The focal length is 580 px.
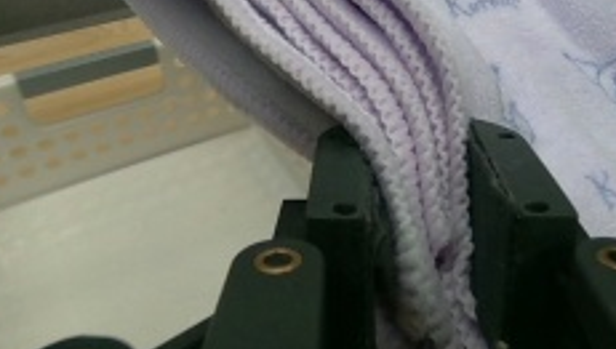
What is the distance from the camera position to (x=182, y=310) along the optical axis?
1.067 feet

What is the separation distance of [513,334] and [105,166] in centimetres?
35.2

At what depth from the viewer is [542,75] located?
0.450 feet

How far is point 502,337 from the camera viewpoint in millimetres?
81

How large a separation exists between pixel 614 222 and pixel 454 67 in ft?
0.180

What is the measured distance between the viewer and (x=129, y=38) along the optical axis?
0.510 meters

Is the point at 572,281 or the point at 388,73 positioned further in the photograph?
the point at 388,73

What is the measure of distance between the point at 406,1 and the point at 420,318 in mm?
53

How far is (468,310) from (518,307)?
15mm

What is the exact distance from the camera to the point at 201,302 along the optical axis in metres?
0.329

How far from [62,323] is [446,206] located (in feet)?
0.923

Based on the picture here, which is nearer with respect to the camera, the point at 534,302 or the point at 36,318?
the point at 534,302

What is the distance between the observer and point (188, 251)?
0.352 m

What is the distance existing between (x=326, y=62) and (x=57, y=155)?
1.036 feet

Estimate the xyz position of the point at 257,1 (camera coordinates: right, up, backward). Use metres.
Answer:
(-0.009, 0.031, -0.101)

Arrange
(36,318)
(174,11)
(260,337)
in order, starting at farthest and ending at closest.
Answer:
(36,318), (174,11), (260,337)

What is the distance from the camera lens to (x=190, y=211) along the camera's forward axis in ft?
1.223

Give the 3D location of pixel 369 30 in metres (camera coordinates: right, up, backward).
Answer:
(0.011, 0.026, -0.101)

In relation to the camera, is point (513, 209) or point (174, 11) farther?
point (174, 11)

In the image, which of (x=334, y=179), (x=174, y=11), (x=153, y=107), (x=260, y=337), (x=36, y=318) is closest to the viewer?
(x=260, y=337)

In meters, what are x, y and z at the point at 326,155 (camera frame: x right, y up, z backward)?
(0.003, 0.003, -0.092)

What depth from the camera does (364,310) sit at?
0.079m

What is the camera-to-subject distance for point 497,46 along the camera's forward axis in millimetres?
135
